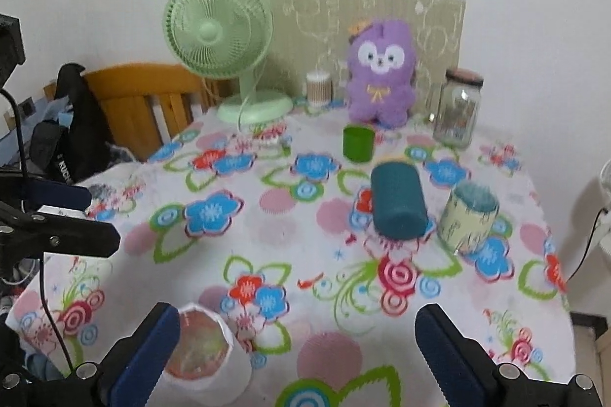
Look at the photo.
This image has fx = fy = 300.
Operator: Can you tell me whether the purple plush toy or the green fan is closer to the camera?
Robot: green fan
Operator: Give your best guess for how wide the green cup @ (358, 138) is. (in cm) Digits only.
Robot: 5.0
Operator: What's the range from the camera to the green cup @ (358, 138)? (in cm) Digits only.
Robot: 45.0
